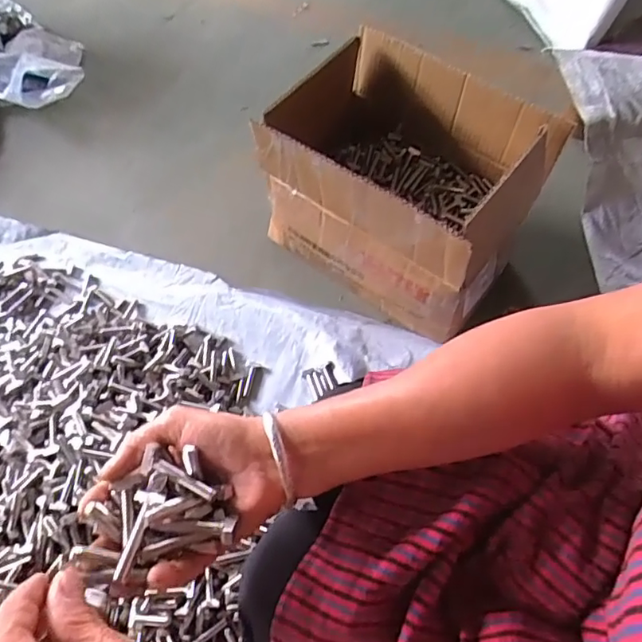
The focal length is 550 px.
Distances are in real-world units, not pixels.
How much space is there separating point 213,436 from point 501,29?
1126 mm

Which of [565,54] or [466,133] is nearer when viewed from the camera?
[466,133]

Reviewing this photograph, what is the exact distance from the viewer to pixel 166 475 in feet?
1.116

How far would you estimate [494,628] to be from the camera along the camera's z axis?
358 millimetres

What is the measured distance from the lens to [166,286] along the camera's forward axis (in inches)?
36.14

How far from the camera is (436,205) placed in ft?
2.666

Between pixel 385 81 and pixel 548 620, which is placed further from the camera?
pixel 385 81

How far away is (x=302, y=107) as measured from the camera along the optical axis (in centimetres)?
76.2

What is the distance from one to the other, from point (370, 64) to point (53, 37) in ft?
2.595

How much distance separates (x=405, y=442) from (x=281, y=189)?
1.752 ft

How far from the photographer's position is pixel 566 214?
896mm

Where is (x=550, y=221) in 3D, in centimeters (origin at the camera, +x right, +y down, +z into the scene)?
(37.0, -16.0, 88.7)

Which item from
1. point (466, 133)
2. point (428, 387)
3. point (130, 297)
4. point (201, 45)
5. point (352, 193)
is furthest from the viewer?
point (201, 45)

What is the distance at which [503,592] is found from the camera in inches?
14.87

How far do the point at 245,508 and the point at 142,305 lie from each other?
629mm

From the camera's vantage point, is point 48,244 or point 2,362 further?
point 48,244

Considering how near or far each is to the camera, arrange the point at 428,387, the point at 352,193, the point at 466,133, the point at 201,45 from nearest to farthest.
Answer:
the point at 428,387 → the point at 352,193 → the point at 466,133 → the point at 201,45

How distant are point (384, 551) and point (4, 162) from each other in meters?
1.078

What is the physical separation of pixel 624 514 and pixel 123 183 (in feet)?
3.168

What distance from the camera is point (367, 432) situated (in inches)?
13.66

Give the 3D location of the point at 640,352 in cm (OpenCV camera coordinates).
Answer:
(18.5, 1.8, 31.8)

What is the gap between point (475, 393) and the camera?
0.344m

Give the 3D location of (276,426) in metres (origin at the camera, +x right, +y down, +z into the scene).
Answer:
(-0.028, 0.067, 0.347)
